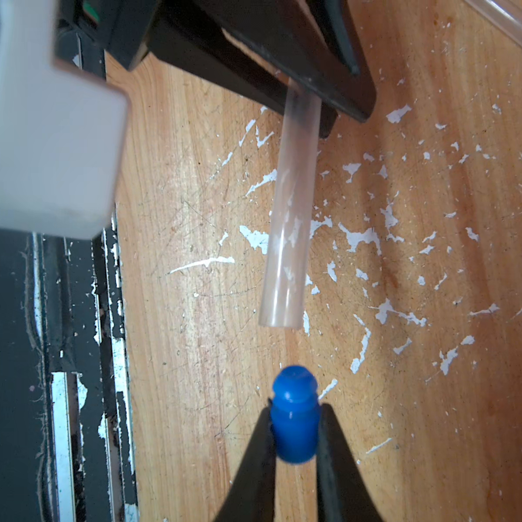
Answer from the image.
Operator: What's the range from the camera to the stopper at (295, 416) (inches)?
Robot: Looks like 3.3 in.
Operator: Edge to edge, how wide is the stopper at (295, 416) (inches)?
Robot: 0.6 in
